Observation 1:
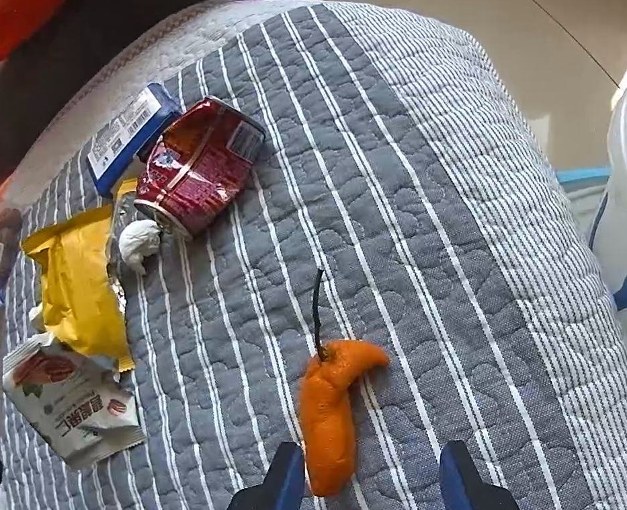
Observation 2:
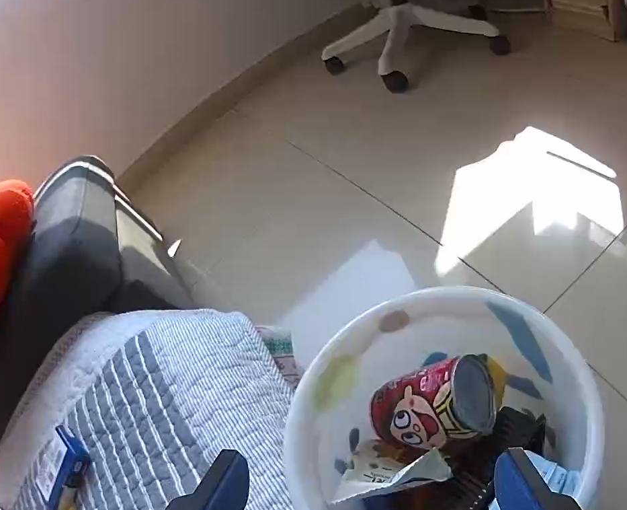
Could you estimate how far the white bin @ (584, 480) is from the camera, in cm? 14.8 cm
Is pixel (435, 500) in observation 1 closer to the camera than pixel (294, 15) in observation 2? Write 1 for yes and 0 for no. 1
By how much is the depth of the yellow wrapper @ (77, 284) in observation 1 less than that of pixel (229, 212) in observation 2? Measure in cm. 78.2 cm
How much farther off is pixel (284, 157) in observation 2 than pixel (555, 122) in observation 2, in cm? 34.2 cm
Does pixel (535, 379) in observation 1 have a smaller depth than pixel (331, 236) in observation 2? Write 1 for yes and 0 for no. 1
